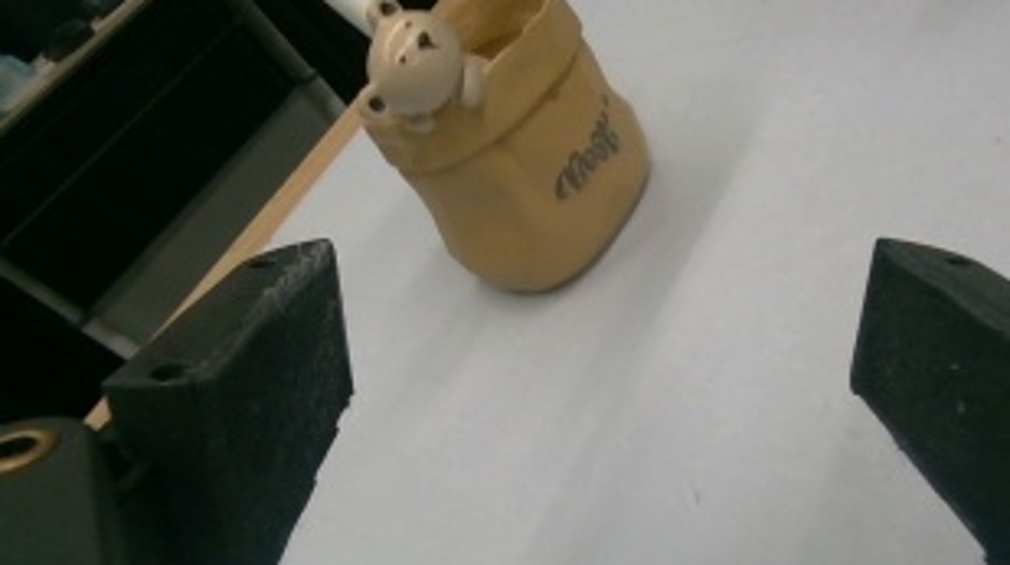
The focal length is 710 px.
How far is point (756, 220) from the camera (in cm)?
22.5
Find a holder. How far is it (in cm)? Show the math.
Position in the image: (527, 168)
Endpoints: (430, 11), (595, 259)
Size in pixels = √((595 - 430)² + (259 - 11)²) = 298 px
Physical size ≈ 9.4 cm
Distance from the camera = focal length · physical size / size in pixels = 710 · 9.4 / 298 = 22.4 cm
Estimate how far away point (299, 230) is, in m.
0.401
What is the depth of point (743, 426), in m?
0.182
